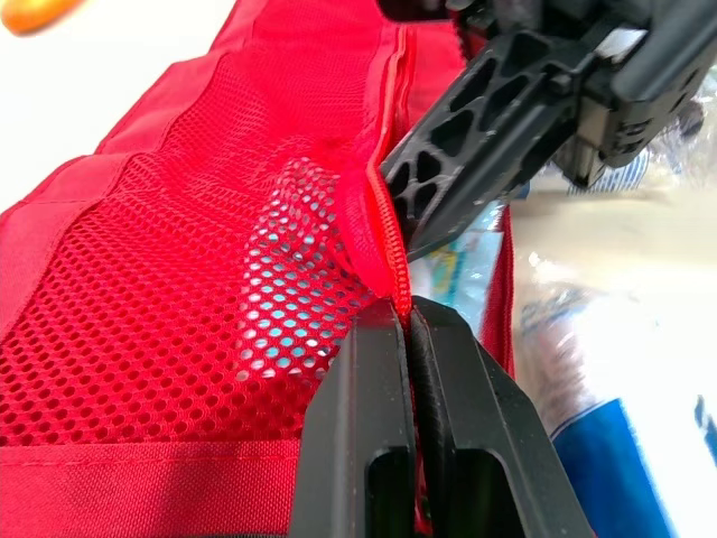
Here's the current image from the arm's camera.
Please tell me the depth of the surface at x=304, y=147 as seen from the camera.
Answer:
7.5 inches
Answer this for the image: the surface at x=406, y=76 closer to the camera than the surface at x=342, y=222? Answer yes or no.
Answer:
no
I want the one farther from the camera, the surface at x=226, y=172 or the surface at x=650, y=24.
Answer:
the surface at x=226, y=172
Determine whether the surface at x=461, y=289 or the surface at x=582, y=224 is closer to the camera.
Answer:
the surface at x=461, y=289
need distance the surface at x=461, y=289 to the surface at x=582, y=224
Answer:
2.6 inches
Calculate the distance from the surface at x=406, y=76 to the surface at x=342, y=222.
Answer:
4.2 inches
